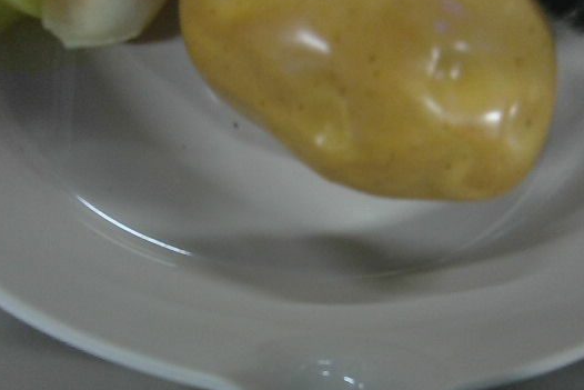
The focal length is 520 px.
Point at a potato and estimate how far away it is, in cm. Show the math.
Pixel: (383, 91)
Edge pixels: (220, 95), (555, 95)
Span in the image = 555 − 220 = 335 px
Real span ≈ 8.3 cm
Depth = focal length × real span / span in the image = 520 × 8.3 / 335 = 12.9 cm
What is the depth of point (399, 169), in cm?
12.6
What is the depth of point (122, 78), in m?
0.152
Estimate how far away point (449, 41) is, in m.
0.117
